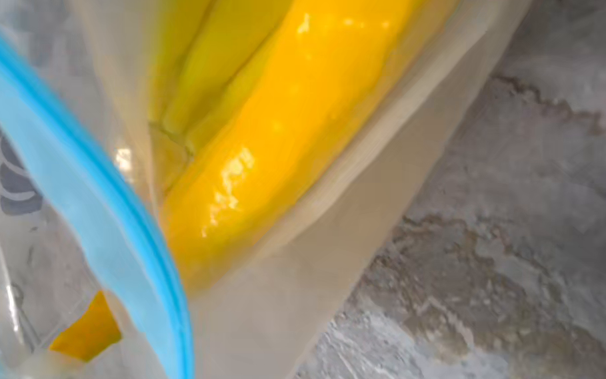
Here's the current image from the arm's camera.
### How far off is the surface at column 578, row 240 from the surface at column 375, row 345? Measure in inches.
3.0

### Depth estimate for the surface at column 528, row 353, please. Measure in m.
0.157

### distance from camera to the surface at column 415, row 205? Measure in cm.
19.6

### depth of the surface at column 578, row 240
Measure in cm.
15.7

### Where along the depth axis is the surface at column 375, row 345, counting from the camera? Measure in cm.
19.2

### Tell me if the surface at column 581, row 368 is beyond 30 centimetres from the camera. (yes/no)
no

